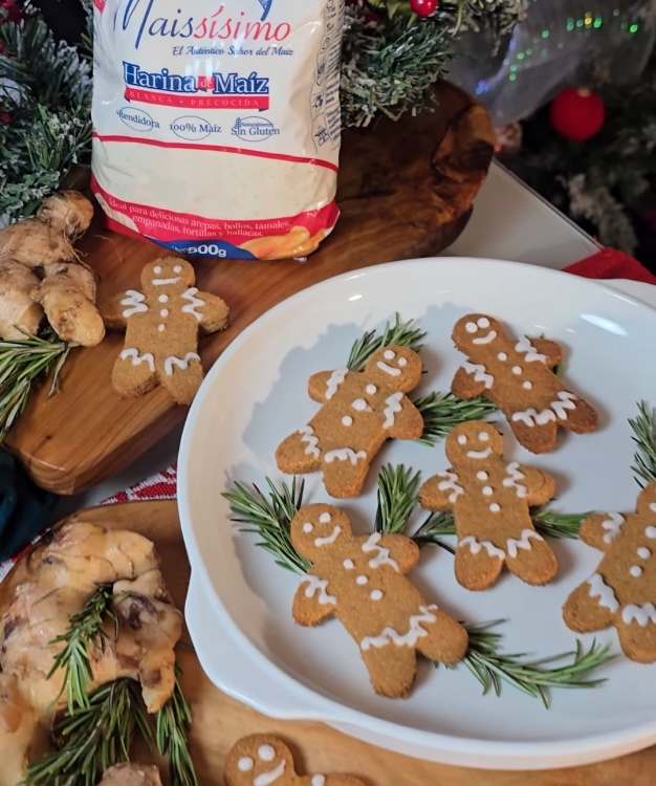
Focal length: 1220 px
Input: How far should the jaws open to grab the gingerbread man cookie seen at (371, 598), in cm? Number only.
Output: 5.6
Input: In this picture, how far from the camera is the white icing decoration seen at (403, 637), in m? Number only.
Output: 0.526
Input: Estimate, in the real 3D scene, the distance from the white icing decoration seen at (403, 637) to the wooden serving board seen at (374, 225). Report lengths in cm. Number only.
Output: 27.0
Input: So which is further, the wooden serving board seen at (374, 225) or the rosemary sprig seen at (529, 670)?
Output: wooden serving board
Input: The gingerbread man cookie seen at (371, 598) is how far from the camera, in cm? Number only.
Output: 54.0
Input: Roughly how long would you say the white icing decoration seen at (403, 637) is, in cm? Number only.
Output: 3.5
